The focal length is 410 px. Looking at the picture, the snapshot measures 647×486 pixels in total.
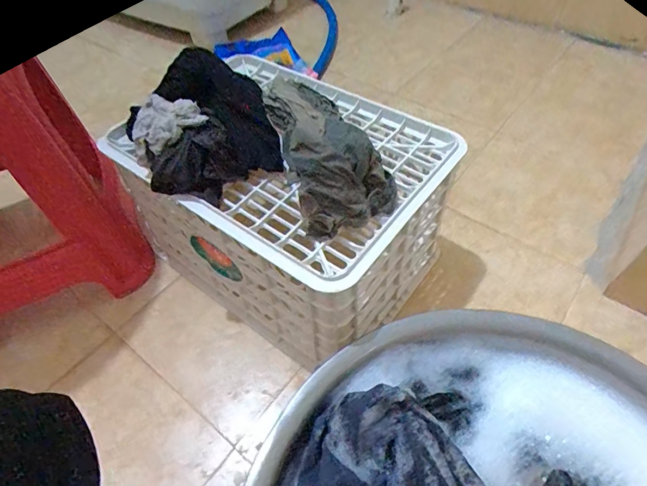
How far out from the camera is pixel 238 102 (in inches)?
24.33

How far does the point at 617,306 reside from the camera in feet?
2.339

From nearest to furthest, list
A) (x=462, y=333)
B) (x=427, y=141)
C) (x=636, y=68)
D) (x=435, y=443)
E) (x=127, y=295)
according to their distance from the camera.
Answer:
(x=435, y=443) → (x=462, y=333) → (x=427, y=141) → (x=127, y=295) → (x=636, y=68)

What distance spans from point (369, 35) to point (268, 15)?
1.055 ft

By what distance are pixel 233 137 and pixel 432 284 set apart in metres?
0.435

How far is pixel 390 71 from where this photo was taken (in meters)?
1.150

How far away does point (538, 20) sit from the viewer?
1399mm

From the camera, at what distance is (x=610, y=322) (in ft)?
2.277

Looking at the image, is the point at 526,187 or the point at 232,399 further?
the point at 526,187

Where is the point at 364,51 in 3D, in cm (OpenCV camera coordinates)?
(12.0, -56.6, 122.0)

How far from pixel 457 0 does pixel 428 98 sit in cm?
63.8

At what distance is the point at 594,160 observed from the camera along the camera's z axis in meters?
0.956

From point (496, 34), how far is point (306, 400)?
1359mm

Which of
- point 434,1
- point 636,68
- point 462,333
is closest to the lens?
point 462,333

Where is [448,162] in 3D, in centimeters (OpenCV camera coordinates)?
(17.1, -11.0, 56.3)

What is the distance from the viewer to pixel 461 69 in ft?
3.920

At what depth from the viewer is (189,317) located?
75.1 centimetres

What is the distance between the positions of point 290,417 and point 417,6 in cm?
148.3

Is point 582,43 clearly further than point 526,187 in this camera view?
Yes

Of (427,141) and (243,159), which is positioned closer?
(243,159)

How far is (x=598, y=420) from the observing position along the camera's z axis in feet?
1.587

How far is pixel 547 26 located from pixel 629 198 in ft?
2.720

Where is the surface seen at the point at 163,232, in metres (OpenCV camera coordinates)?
(-0.294, -0.020, 0.759)
